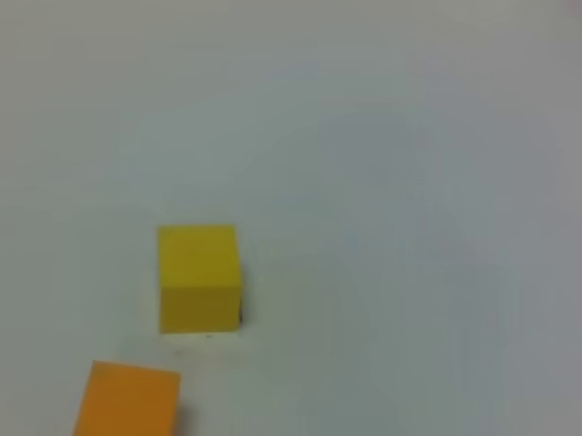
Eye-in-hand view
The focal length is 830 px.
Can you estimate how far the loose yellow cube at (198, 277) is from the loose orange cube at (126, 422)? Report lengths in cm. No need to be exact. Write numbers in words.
eight centimetres
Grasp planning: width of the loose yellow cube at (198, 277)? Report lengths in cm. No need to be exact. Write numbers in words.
four centimetres
